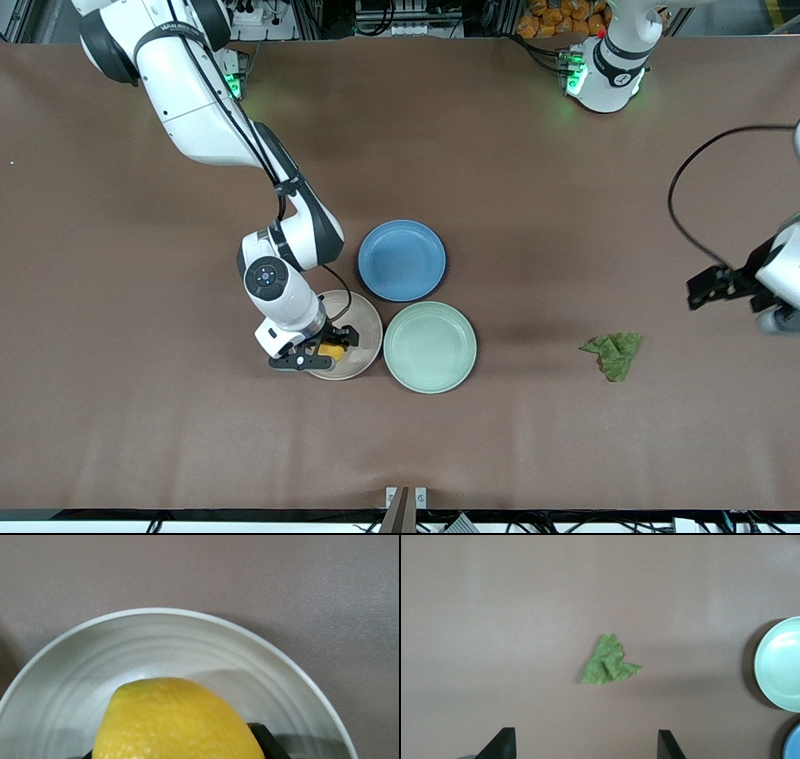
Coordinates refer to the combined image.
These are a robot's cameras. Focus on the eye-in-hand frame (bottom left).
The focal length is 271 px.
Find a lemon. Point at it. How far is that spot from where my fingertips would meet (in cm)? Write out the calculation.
Where the fingertips would meet: pixel (192, 729), depth ≈ 16.4 cm
Lemon: pixel (182, 739), depth ≈ 10.1 cm
Ahead = object depth − fingertip depth = 10.1 − 16.4 = -6.3 cm
Right of the fingertips ≈ 0.0 cm
Down from the fingertips ≈ -1.9 cm
Straight-line distance = √(ahead² + right² + down²) = √((-6.3)² + 0.0² + (-1.9)²) = 6.6 cm
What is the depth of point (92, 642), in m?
0.140
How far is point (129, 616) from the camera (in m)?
0.135
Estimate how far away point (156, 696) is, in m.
0.116
